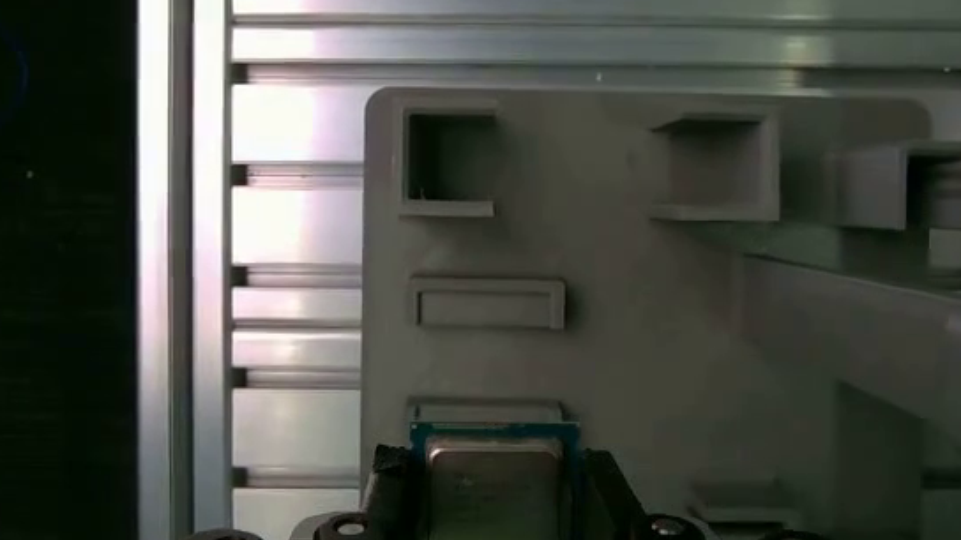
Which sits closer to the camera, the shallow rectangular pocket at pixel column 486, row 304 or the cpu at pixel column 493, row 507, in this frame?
The cpu is in front.
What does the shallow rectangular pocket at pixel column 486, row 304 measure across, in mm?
18mm wide.
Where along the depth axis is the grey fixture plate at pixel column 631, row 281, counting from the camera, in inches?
The depth is 10.5in.
